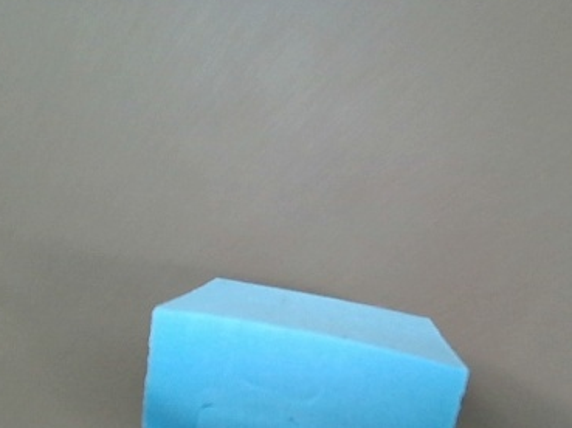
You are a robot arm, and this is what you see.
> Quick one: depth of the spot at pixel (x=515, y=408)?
Roughly 188 millimetres from the viewpoint.
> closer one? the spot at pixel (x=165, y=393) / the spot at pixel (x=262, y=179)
The spot at pixel (x=165, y=393) is in front.
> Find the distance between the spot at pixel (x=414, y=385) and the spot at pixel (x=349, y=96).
Roughly 112 millimetres.
